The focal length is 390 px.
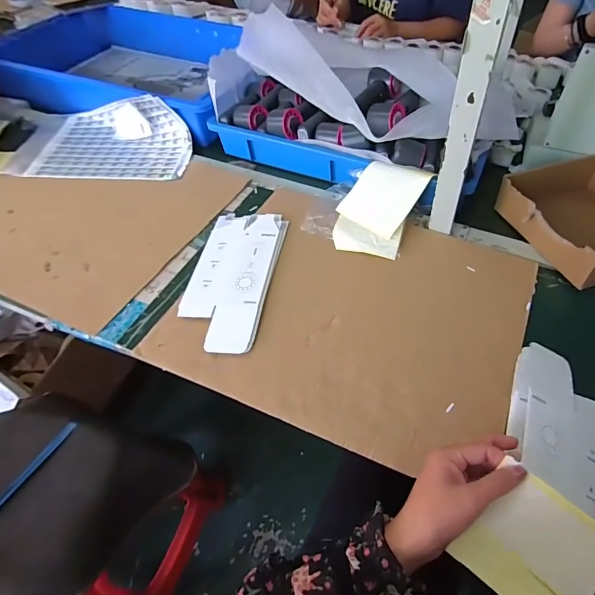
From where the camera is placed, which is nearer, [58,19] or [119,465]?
[119,465]

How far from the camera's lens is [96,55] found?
1.26m

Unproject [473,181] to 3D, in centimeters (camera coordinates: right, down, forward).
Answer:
(31.9, -20.6, 66.2)

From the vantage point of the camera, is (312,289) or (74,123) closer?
(312,289)

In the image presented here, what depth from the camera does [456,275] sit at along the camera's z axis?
611 millimetres

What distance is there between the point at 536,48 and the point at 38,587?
172.1 cm

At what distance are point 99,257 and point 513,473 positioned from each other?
699 mm

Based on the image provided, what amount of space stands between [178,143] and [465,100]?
2.091 feet

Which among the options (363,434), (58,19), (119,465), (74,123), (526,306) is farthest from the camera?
(58,19)

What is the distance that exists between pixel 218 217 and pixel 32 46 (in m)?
0.84

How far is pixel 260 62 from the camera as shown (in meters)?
0.81

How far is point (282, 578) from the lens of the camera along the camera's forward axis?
1.197ft

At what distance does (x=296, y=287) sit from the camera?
644 mm

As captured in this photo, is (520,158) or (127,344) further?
(520,158)

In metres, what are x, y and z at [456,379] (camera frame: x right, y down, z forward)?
(0.221, 0.113, 0.507)

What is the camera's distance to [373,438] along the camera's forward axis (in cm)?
47.3

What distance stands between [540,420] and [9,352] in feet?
4.09

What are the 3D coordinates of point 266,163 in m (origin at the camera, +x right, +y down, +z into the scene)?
(-0.056, -0.282, 0.860)

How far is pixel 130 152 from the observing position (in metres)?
0.93

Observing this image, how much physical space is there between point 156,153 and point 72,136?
216 millimetres

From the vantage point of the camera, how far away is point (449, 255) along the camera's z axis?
25.01 inches

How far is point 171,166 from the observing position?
34.71 inches

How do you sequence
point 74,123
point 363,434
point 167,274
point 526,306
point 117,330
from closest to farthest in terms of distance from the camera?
point 363,434, point 526,306, point 117,330, point 167,274, point 74,123
